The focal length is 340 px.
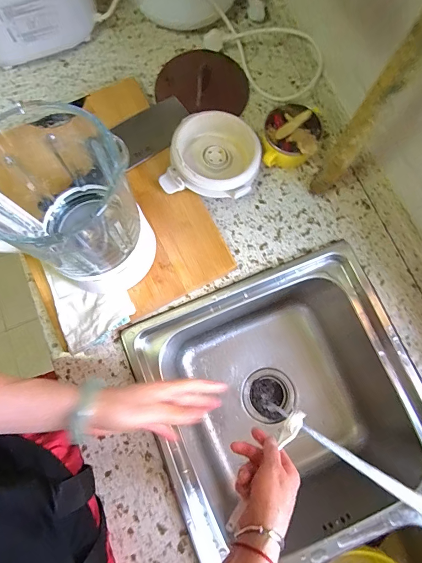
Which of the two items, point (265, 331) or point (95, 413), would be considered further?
point (265, 331)

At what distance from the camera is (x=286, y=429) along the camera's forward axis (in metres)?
0.473

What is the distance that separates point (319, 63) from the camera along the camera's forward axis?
0.573 meters

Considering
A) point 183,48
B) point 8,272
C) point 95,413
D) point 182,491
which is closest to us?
point 95,413

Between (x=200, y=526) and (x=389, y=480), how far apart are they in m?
0.289

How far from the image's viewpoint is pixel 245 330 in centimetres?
71.8

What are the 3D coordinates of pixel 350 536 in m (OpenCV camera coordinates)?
(0.199, 0.364, 0.476)

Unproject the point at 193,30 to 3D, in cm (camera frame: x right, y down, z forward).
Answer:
(-3.4, -47.2, 63.2)

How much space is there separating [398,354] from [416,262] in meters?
0.149

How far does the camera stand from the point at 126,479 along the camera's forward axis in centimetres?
48.3

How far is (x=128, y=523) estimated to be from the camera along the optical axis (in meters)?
0.470

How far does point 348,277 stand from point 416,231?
12.0cm

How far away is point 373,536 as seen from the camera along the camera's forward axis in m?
0.469

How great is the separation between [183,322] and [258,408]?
0.963 ft

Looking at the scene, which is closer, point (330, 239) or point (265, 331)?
point (330, 239)

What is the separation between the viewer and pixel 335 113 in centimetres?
58.5

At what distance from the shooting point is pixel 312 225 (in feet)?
1.851

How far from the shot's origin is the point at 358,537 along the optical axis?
47.1cm

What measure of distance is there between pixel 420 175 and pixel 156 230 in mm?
411

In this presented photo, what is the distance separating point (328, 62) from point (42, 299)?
606 millimetres

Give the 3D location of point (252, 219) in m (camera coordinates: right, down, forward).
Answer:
(0.070, -0.104, 0.567)

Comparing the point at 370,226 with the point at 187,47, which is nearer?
the point at 370,226

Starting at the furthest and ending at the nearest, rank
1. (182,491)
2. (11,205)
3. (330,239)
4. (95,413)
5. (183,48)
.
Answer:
(183,48) → (330,239) → (182,491) → (11,205) → (95,413)
